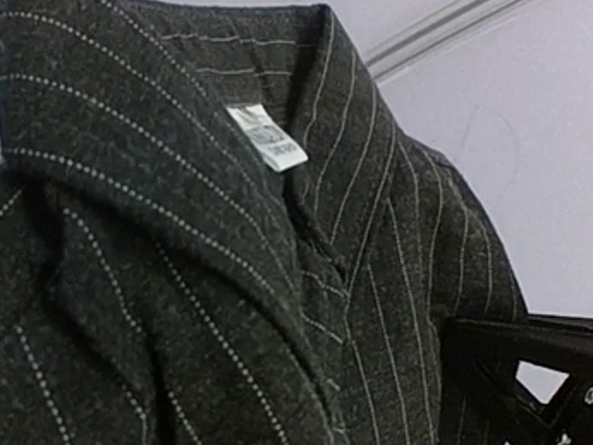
Can you tell me whether the surface at (459, 361) or the surface at (432, 371) is closer to the camera? the surface at (432, 371)
Report the depth value at the surface at (425, 267). about 208 millimetres
Which is closer to where the photo was taken from, the surface at (241, 24) or the surface at (121, 227)? the surface at (121, 227)
What depth does the camera see the surface at (152, 296) at? about 103 millimetres
